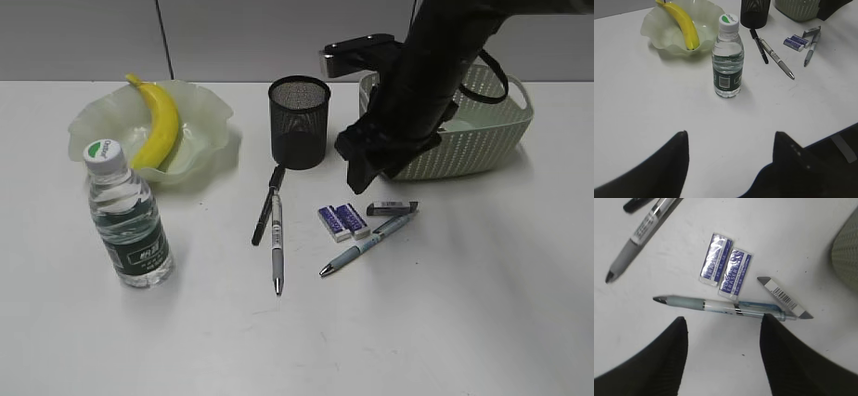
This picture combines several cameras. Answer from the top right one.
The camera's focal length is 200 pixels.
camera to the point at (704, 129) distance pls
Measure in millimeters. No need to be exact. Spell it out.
Three hundred seventy-nine millimetres.
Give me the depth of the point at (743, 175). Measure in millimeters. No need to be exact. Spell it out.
Three hundred twenty-nine millimetres.
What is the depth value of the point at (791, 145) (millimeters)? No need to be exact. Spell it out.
Ninety-eight millimetres.
